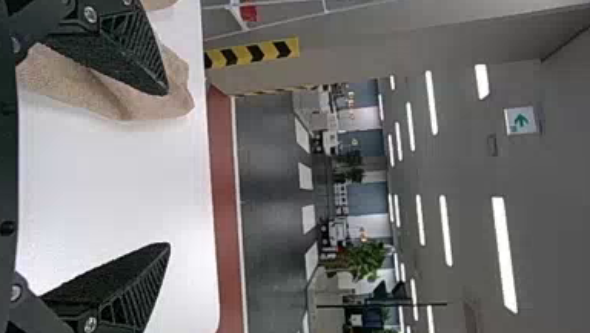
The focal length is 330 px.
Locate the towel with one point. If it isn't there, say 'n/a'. (112, 92)
